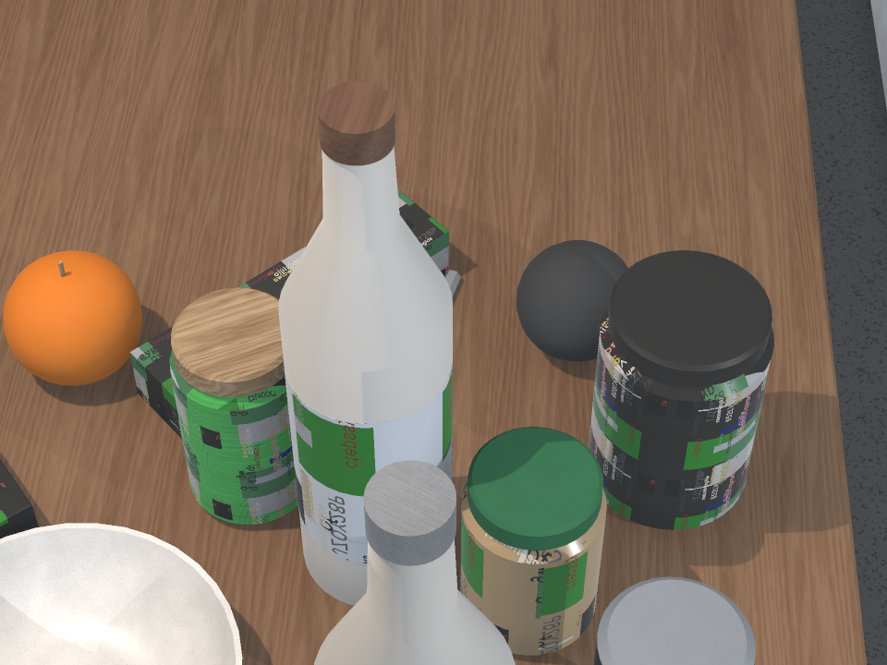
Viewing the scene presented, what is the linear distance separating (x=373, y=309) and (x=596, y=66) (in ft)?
1.532

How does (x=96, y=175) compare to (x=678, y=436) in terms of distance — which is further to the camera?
(x=96, y=175)

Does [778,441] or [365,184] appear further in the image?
[778,441]

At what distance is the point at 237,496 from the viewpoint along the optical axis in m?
0.924

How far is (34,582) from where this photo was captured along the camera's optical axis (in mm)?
902

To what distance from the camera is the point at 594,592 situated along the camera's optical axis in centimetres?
88.5

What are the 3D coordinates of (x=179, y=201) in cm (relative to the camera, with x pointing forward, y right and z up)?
(110.3, -15.8, 7.9)

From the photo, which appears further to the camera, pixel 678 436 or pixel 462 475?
pixel 462 475

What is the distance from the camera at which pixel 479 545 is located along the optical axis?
2.760 feet

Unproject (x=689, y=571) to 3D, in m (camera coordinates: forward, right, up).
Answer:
(0.930, 0.125, -0.121)

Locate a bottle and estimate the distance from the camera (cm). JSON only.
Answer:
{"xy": [361, 341], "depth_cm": 76.9}

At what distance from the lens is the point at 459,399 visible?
1003 millimetres

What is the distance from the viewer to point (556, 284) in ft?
3.202

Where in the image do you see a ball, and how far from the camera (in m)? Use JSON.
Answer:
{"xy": [567, 297], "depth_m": 0.973}

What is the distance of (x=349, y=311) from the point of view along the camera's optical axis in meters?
0.763

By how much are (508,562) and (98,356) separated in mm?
269

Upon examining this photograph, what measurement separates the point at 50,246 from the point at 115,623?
0.271 m

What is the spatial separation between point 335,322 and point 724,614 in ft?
0.670

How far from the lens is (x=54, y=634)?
2.957ft
